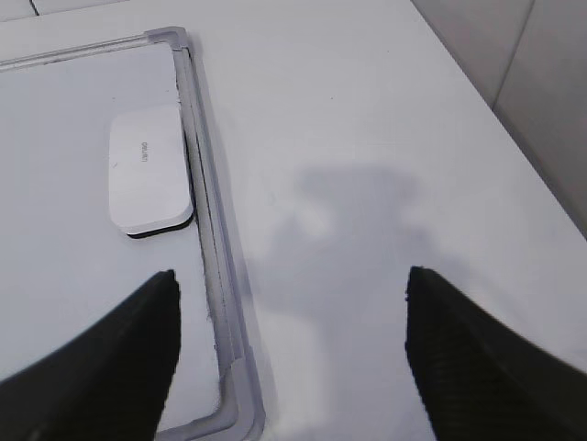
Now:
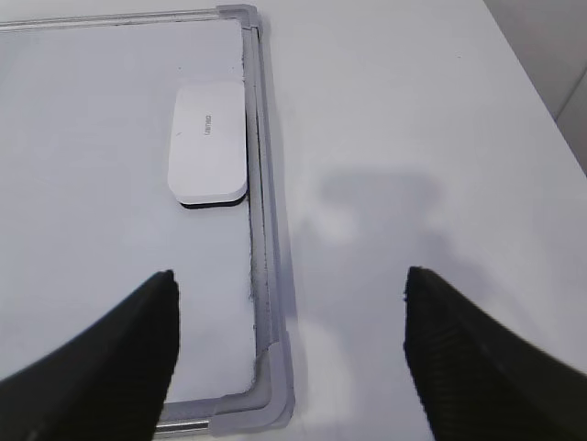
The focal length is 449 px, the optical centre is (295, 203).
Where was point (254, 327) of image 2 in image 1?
[215, 347]
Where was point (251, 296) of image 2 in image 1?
[209, 316]
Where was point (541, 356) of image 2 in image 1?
on the gripper
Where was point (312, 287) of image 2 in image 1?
[270, 297]
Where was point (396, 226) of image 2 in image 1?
[346, 224]
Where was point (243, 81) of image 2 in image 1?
[179, 102]
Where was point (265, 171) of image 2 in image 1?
[210, 189]
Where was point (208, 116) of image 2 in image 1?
[144, 143]
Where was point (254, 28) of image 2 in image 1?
[184, 49]
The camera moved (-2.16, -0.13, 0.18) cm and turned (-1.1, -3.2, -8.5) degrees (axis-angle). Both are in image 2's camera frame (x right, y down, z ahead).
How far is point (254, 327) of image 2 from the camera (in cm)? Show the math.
Match in image 1: (215, 347)
Lens distortion: small
Without the rotation = (215, 347) rotated by (1.1, 3.2, 8.5) degrees = (222, 325)
Parallax in x = 222 − 254 = -32 px
Pixels from centre = 222 − 295 = -73 px
Depth = (focal length × move right − pixels from centre × move ahead) ÷ parallax = (449 × (-2.16) − (-73) × 0.18) ÷ (-32) = (-969.84 − (-13.14)) ÷ (-32) = -956.7 ÷ (-32) = 29.9 cm
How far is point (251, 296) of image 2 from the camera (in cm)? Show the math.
Match in image 1: (209, 316)
Lens distortion: small
Without the rotation = (209, 316) rotated by (1.1, 3.2, 8.5) degrees = (220, 294)
Parallax in x = 220 − 251 = -31 px
Pixels from centre = 220 − 295 = -75 px
Depth = (focal length × move right − pixels from centre × move ahead) ÷ parallax = (449 × (-2.16) − (-75) × 0.18) ÷ (-31) = (-969.84 − (-13.5)) ÷ (-31) = -956.34 ÷ (-31) = 30.8 cm
